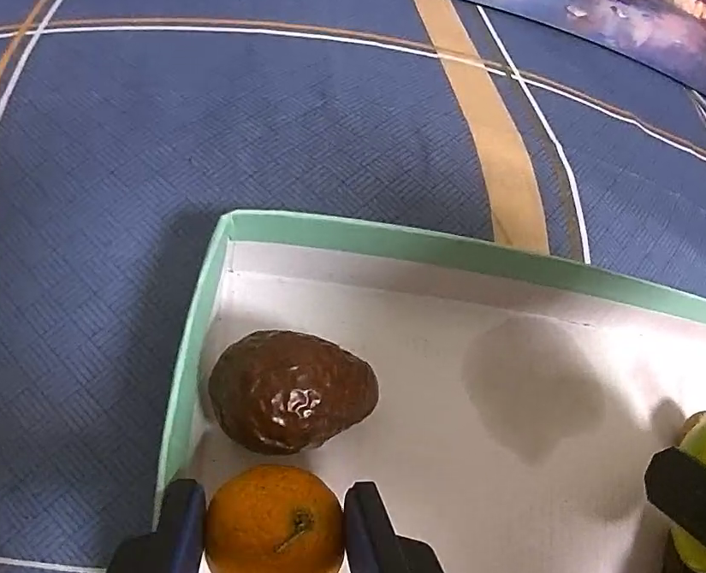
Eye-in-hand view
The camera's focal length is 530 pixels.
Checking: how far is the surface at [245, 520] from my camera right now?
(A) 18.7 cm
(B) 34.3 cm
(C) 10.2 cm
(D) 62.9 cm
(C)
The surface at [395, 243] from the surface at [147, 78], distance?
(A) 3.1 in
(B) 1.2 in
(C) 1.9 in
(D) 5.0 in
(D)
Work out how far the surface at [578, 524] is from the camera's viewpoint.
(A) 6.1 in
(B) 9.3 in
(A)
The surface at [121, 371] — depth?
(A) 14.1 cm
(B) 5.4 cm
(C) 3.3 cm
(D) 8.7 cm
(A)
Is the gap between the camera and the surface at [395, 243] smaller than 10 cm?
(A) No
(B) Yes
(A)
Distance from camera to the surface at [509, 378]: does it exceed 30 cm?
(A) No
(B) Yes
(A)
